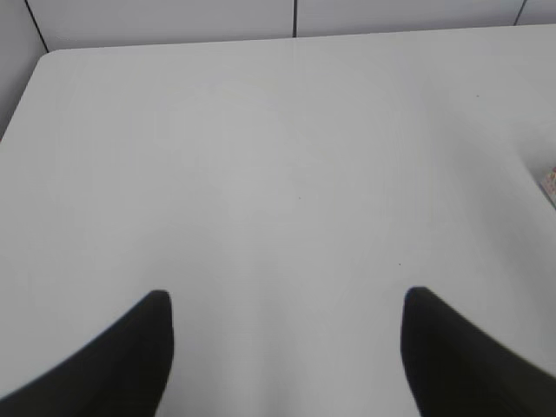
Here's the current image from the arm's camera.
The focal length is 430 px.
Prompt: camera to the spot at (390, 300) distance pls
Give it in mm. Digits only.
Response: 386

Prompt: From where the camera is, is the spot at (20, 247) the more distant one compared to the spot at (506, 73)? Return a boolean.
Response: False

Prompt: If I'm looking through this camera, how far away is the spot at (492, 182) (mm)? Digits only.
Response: 484

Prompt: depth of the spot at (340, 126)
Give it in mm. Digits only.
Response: 552

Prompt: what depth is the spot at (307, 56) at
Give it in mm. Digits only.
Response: 667

